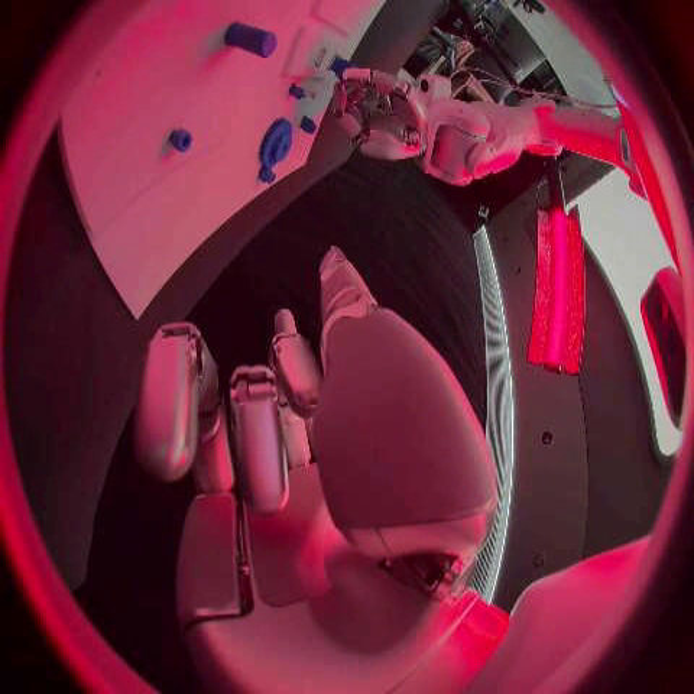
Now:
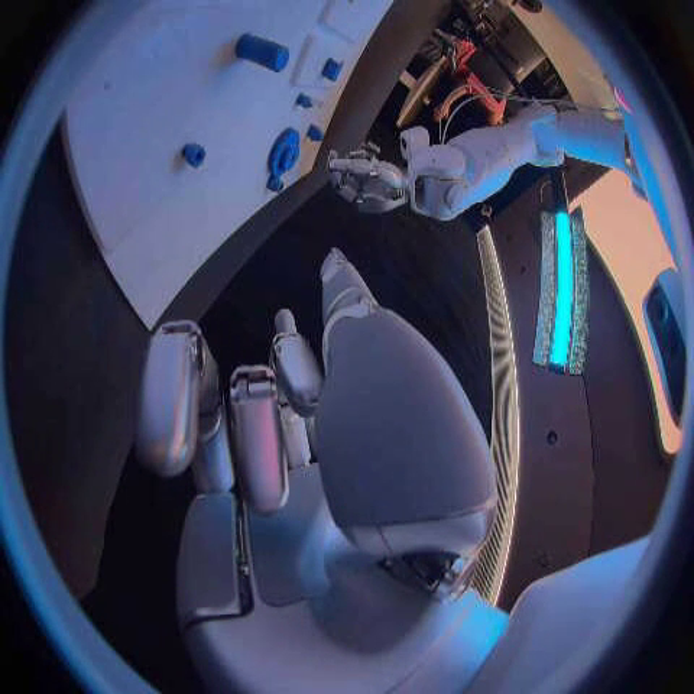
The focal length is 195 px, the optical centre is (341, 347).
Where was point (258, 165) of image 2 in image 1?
[248, 154]
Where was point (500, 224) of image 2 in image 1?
[497, 226]
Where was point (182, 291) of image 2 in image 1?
[170, 280]
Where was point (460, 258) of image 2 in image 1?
[456, 259]
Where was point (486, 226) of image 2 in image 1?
[483, 227]
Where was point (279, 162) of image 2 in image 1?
[271, 153]
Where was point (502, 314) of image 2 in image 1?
[497, 315]
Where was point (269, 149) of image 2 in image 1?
[260, 139]
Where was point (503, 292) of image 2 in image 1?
[499, 293]
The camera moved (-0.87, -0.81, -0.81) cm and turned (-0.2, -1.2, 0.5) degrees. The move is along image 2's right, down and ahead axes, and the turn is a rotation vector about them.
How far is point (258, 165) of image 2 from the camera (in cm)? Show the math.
Same point in image 1: (248, 154)
Lens distortion: too large to triangulate
Depth ≈ 19.1 cm
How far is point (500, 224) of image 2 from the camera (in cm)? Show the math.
Same point in image 1: (497, 226)
Lens distortion: too large to triangulate
Depth ≈ 197.1 cm
